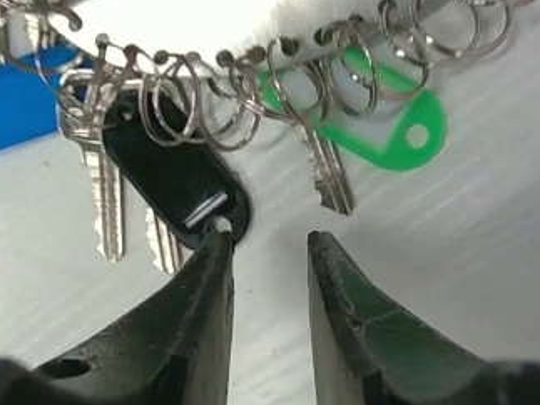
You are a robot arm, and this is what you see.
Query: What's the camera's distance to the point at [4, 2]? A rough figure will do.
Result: Estimated at 7 inches.
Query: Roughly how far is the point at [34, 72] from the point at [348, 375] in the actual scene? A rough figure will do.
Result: Approximately 5 inches.
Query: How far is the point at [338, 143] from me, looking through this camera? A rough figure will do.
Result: Its depth is about 6 inches.
